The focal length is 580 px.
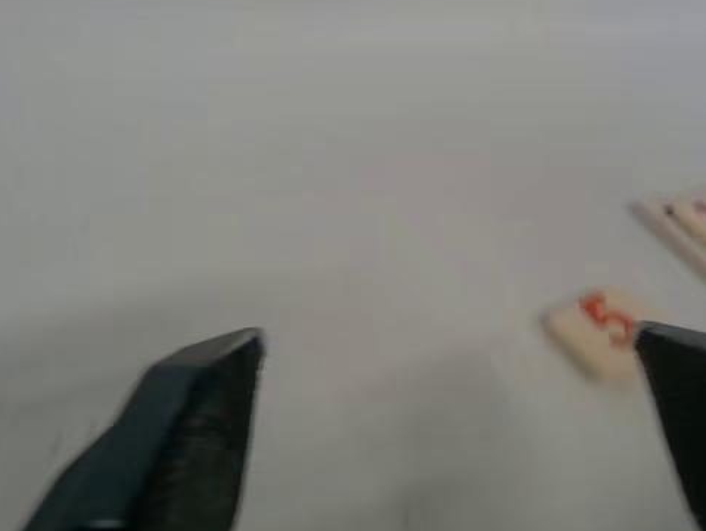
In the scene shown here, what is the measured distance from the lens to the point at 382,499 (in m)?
0.121

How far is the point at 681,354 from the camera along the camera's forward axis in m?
0.082

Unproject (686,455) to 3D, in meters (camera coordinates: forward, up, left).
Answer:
(0.080, -0.028, -0.049)

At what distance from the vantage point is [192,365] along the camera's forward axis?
0.249ft

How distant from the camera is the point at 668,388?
0.284 ft

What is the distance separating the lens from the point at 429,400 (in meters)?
0.145

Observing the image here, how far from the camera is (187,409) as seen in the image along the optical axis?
0.069 m

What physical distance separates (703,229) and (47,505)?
0.236 meters

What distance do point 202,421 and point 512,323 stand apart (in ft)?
0.388

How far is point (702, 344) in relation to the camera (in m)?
0.080

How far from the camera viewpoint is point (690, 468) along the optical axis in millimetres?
79

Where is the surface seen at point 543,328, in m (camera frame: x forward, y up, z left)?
(0.171, -0.019, -0.057)

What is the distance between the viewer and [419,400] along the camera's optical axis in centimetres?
14.4

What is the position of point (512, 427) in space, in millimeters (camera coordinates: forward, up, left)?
(141, -41, -40)

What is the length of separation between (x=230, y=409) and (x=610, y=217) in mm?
185
